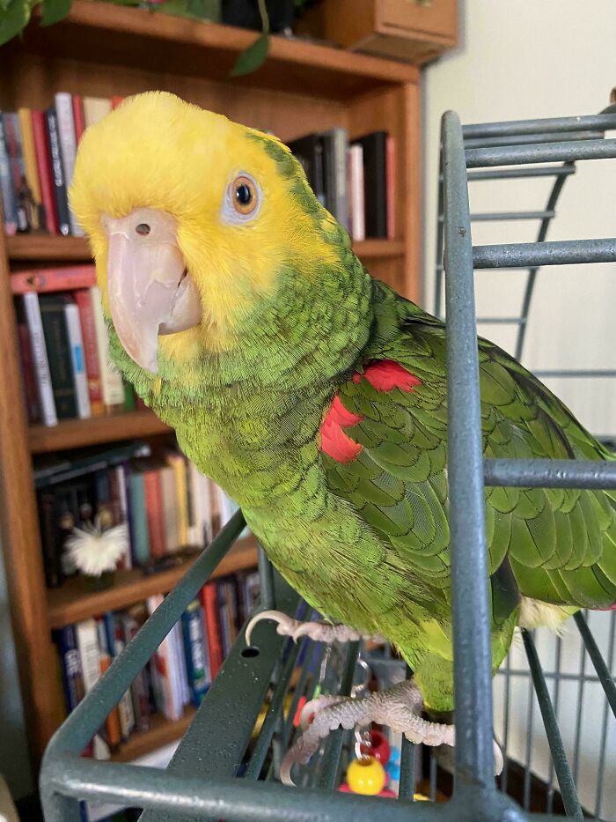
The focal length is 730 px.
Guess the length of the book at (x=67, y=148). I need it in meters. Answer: 0.220
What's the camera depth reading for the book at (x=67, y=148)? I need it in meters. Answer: 1.118
